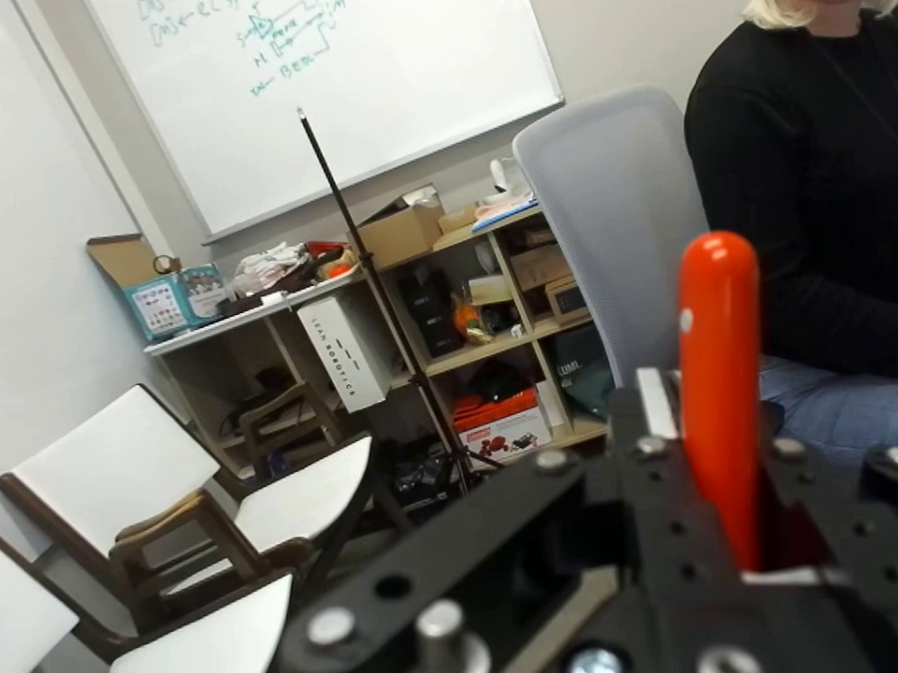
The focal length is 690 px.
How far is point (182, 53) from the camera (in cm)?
219.9
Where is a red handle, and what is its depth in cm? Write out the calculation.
Position in the image: (716, 288)
Edges: (682, 401), (759, 400)
Apparent span = sqrt((759 - 682)**2 + (401 - 400)**2) = 77 px
Actual span ~ 1.3 cm
Depth = focal length * actual span / apparent span = 690 * 1.3 / 77 = 11.6 cm
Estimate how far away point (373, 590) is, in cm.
8.9
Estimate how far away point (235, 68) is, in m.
2.199
